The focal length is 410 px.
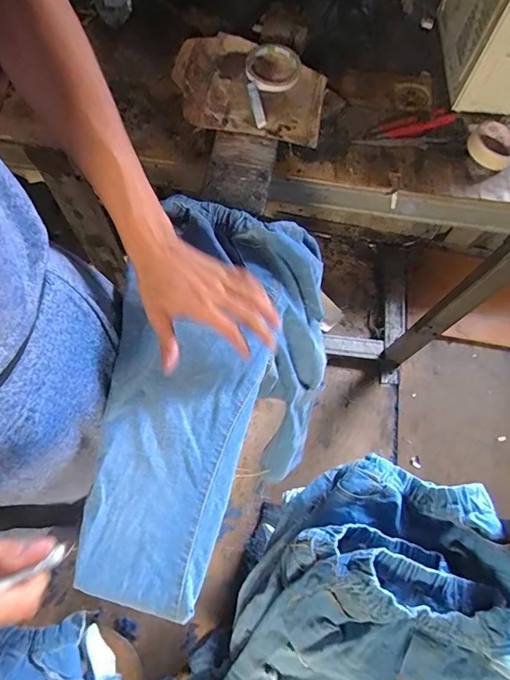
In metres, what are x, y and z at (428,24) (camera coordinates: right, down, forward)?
(0.298, -0.544, 0.737)

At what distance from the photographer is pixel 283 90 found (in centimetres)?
62.5

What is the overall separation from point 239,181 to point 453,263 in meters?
1.10

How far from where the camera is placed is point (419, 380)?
139.3 cm

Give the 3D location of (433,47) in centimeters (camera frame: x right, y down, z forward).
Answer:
(31.3, -51.4, 75.1)

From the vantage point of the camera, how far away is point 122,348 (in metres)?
0.49

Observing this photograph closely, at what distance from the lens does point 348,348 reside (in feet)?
4.54

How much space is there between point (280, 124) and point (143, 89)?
10.58 inches

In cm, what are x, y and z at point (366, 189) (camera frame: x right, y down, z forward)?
(17.8, -24.0, 67.4)

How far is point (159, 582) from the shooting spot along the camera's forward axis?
423 mm

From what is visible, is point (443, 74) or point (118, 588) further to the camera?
point (443, 74)

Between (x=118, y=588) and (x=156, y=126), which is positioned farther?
(x=156, y=126)

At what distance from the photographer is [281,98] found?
62.8 cm

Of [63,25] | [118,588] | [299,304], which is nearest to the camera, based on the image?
[63,25]

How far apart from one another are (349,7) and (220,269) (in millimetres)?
560

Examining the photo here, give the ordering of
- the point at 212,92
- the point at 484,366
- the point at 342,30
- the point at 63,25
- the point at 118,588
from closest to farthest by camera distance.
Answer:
the point at 63,25
the point at 118,588
the point at 212,92
the point at 342,30
the point at 484,366

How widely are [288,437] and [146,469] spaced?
35.5 cm

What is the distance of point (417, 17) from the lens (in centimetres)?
75.3

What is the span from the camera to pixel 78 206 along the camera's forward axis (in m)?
0.84

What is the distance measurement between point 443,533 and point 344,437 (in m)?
0.66

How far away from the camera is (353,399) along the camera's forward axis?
1.38 meters

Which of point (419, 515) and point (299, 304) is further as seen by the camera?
point (419, 515)

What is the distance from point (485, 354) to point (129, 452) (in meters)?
1.38
